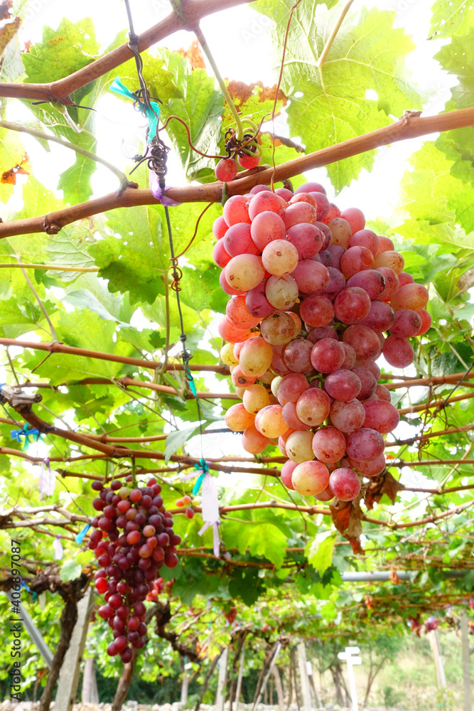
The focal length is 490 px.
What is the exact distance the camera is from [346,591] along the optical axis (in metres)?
6.42

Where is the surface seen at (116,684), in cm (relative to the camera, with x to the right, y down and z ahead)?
(-358, 980, 1472)

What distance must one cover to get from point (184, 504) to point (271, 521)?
48 centimetres

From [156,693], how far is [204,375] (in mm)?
16907

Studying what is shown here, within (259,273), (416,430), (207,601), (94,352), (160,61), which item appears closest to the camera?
(259,273)

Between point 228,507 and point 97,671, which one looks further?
point 97,671

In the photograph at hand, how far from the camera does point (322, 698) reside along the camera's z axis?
17250 millimetres

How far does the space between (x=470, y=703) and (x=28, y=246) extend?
878 cm

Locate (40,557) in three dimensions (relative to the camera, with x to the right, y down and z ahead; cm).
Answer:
(-209, 214, 525)

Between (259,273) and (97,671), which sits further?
(97,671)

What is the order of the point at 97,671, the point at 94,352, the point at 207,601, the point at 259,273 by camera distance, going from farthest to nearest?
the point at 97,671
the point at 207,601
the point at 94,352
the point at 259,273

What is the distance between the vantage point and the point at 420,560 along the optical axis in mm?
5012

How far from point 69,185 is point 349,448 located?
3.11 ft

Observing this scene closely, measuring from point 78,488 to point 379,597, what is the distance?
498cm

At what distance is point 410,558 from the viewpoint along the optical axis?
499 cm

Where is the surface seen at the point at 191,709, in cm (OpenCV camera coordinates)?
(-101, 783, 1094)

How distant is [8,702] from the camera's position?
9.32 m

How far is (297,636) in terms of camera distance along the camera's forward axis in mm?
9367

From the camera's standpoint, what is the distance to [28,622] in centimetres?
365

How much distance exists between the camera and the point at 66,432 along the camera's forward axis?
163 cm

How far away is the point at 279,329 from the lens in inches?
26.6

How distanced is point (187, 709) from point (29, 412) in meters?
11.6
